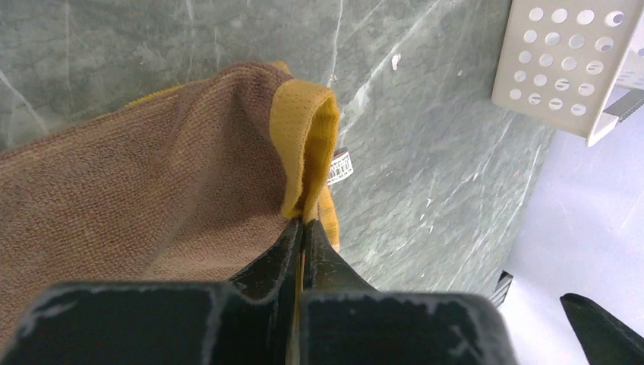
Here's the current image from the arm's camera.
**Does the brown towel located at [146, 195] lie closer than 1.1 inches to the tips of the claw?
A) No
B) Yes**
A)

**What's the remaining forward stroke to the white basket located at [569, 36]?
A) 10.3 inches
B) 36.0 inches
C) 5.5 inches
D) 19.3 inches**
C)

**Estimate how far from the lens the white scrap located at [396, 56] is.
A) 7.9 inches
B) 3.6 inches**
A)

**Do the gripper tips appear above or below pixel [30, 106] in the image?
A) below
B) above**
A)

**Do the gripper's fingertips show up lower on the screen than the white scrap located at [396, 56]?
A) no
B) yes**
B)

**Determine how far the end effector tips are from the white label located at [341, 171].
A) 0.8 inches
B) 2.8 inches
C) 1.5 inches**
B)

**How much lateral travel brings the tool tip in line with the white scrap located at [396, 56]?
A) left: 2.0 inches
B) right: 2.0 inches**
B)

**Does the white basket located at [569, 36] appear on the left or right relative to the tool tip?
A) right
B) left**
A)

